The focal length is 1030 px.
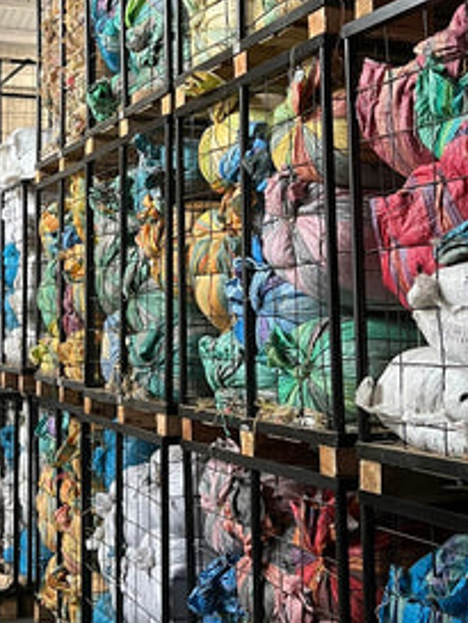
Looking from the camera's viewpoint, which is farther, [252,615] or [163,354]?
[163,354]

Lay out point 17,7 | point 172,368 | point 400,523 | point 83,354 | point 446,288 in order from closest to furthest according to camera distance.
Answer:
point 446,288, point 400,523, point 172,368, point 83,354, point 17,7

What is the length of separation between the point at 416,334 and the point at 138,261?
178cm

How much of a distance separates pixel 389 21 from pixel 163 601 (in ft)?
8.29

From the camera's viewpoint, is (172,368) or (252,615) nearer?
(252,615)

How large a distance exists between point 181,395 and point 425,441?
1643 millimetres

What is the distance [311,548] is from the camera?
11.3ft

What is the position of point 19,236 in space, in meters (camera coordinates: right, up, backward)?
(-1.52, 0.53, -7.17)

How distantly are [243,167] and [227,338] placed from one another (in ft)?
2.45

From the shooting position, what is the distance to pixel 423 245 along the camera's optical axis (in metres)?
2.88

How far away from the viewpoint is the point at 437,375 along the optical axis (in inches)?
108

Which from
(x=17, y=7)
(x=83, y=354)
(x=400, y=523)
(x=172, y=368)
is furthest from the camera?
(x=17, y=7)

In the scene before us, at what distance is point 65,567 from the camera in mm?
6047

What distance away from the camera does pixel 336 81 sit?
3386mm

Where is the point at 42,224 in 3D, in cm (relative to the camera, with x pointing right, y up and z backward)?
(-125, 56, -659)

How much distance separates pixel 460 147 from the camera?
8.61 feet

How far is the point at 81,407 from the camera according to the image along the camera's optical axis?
5.47m

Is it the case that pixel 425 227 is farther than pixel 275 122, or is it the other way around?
pixel 275 122

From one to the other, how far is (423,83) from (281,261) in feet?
2.97

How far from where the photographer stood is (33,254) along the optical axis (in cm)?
697

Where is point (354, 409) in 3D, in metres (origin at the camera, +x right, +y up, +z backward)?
(0.37, -0.30, -3.23)

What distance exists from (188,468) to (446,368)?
1768 mm

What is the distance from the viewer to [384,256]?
9.95 feet
